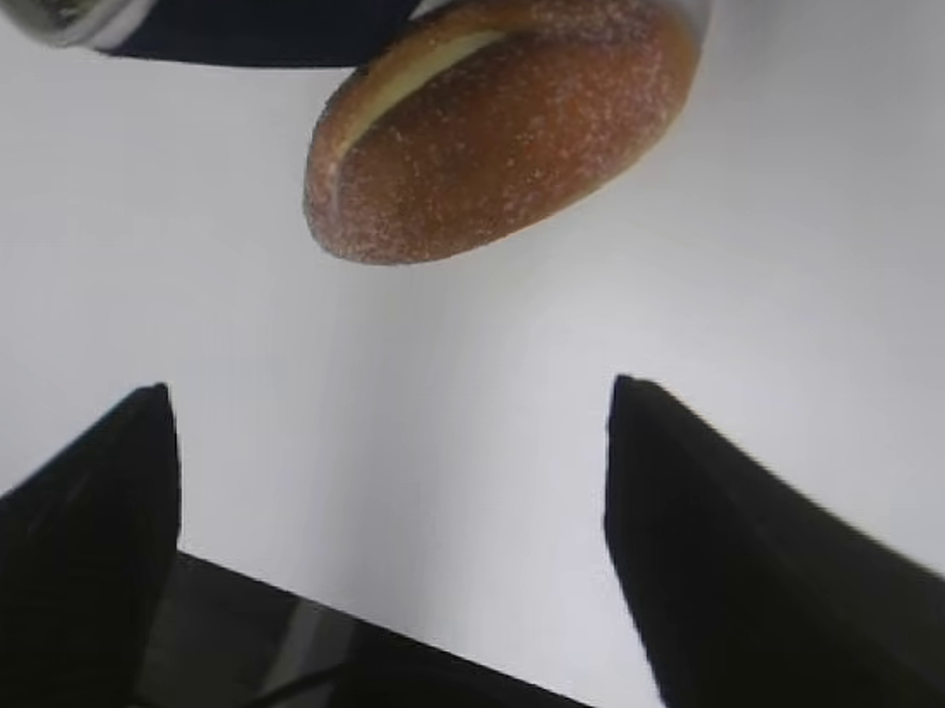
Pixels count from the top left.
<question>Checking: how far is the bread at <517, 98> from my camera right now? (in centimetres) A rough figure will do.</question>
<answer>approx. 20 centimetres</answer>
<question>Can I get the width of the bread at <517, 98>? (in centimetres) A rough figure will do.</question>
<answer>approx. 6 centimetres</answer>
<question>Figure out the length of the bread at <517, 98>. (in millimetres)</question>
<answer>approx. 111 millimetres</answer>
